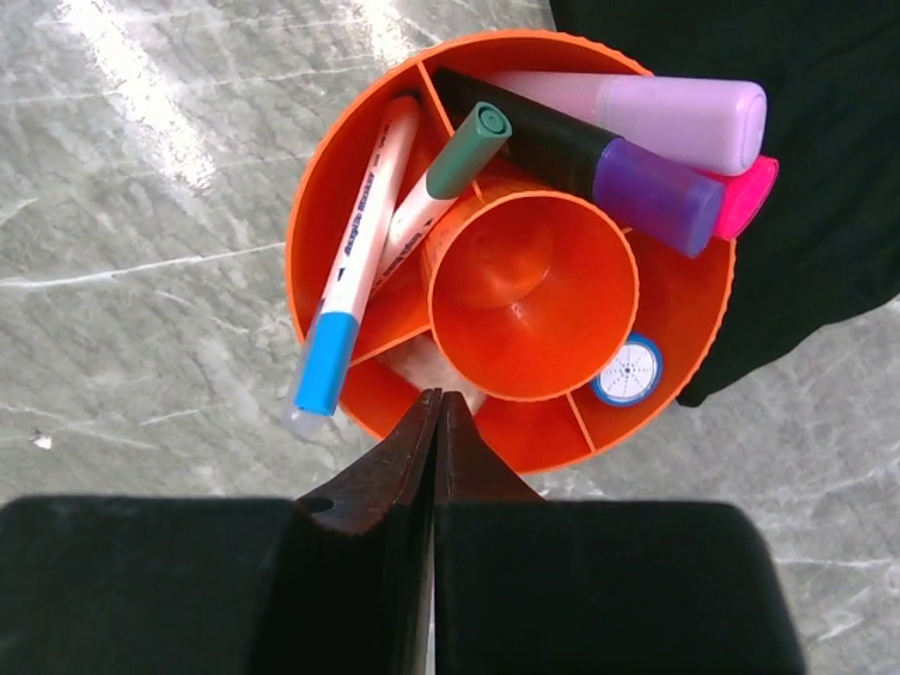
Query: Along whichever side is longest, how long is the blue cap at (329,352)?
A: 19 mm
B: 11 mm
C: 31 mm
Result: C: 31 mm
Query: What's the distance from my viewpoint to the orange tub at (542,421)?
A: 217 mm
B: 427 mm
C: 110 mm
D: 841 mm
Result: A: 217 mm
